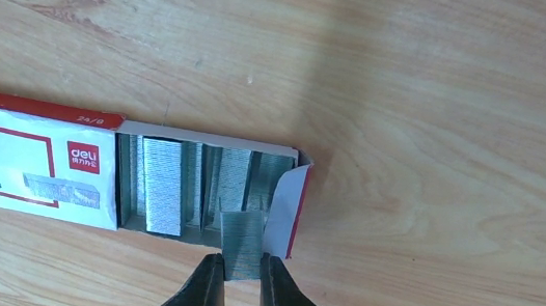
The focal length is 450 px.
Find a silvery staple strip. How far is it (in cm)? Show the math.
Location: (162, 151)
Edges: (144, 187), (182, 187)
Apparent size = 182 - 144 = 38 px
True size ~ 1.2 cm
Depth = focal length * true size / apparent size = 450 * 1.2 / 38 = 14.2 cm
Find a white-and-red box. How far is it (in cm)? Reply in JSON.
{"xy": [16, 151], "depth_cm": 13.9}
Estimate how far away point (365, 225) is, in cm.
15.0
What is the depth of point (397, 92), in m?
0.124
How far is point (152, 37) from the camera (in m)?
0.125
